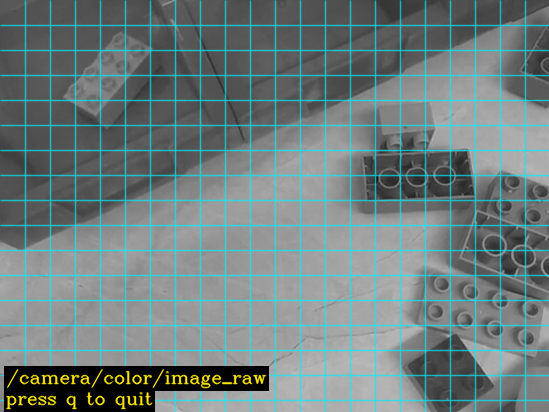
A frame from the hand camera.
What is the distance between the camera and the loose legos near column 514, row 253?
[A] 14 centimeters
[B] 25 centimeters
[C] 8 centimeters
B
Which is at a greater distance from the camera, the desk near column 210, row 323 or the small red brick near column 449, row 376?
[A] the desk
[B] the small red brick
A
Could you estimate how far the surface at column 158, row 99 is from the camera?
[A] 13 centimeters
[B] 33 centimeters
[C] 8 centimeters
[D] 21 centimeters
B
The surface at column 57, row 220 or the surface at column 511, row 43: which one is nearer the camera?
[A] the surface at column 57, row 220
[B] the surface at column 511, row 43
A
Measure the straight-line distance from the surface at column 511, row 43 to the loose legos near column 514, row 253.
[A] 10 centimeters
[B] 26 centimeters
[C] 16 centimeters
C
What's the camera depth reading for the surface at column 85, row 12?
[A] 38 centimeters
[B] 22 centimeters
A
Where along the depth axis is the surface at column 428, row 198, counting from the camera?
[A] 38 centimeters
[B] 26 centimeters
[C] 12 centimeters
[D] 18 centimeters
B
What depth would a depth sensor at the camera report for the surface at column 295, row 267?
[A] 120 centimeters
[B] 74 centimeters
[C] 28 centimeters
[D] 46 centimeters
C
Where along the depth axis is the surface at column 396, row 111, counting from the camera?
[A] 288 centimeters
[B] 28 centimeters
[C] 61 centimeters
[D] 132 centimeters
B
